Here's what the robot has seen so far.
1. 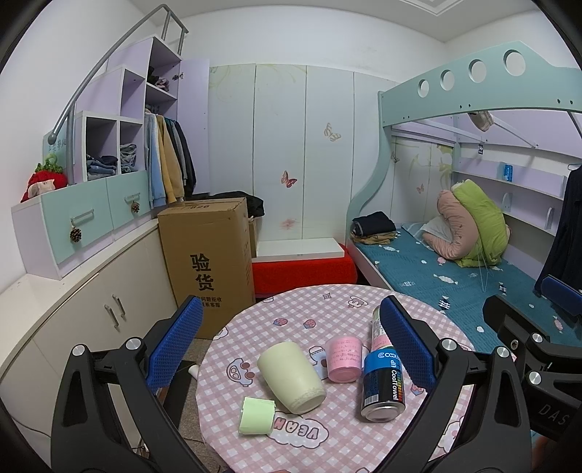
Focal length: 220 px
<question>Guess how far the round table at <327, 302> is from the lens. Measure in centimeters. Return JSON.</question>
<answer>{"value_cm": 54.6}</answer>
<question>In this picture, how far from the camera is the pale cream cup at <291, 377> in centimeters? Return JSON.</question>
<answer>{"value_cm": 26.7}</answer>
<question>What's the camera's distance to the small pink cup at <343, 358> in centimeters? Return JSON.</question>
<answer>{"value_cm": 30.9}</answer>
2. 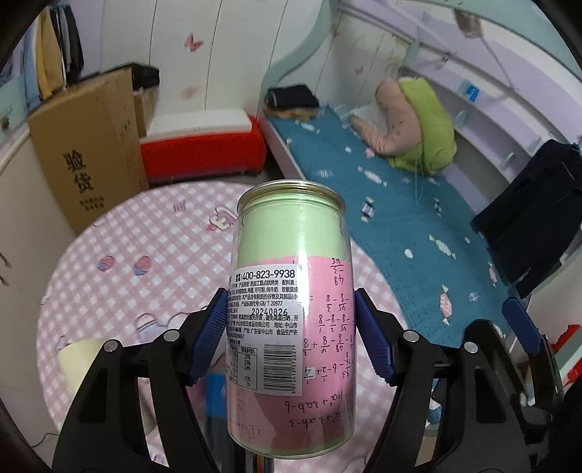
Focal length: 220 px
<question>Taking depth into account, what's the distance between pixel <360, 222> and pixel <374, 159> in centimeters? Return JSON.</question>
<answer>{"value_cm": 58.3}</answer>
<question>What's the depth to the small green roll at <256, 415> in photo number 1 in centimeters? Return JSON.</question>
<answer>{"value_cm": 21.5}</answer>
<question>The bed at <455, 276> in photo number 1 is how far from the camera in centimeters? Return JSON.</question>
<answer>{"value_cm": 108.7}</answer>
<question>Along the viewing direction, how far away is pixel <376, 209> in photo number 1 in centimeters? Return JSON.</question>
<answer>{"value_cm": 182.9}</answer>
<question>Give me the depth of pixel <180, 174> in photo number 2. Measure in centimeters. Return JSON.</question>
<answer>{"value_cm": 118.7}</answer>
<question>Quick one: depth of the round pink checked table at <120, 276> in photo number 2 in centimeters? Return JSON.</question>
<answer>{"value_cm": 23.9}</answer>
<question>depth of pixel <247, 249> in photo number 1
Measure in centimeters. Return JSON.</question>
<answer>{"value_cm": 126.7}</answer>
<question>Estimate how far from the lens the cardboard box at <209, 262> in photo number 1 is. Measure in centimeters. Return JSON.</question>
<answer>{"value_cm": 109.0}</answer>
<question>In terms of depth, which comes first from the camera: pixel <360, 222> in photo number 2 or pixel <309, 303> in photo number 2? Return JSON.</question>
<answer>{"value": "pixel <309, 303> in photo number 2"}</answer>
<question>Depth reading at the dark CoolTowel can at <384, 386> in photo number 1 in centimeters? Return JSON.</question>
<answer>{"value_cm": 23.8}</answer>
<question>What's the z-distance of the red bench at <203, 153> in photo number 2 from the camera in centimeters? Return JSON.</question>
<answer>{"value_cm": 115.6}</answer>
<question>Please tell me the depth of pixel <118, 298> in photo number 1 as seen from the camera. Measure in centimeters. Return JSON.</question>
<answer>{"value_cm": 64.2}</answer>
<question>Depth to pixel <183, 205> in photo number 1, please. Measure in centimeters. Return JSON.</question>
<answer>{"value_cm": 117.4}</answer>
